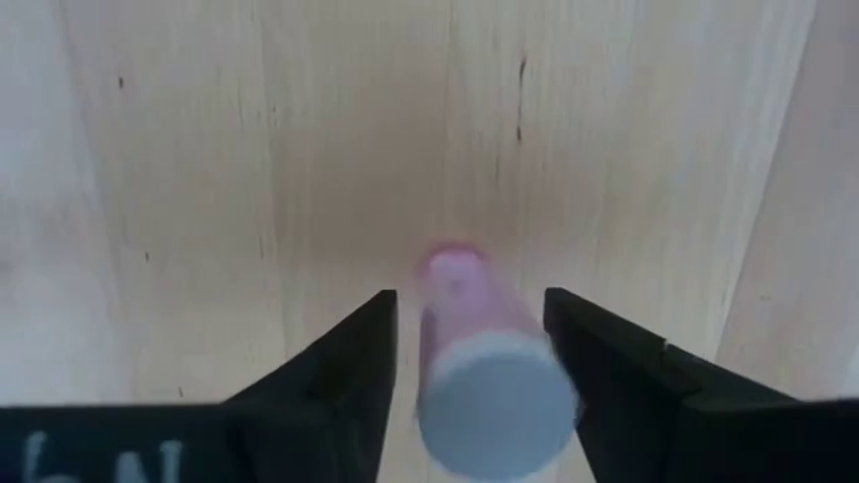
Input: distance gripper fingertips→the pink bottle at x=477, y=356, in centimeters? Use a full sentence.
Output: The pink bottle at x=477, y=356 lies roughly 3.8 cm from the fingertips.
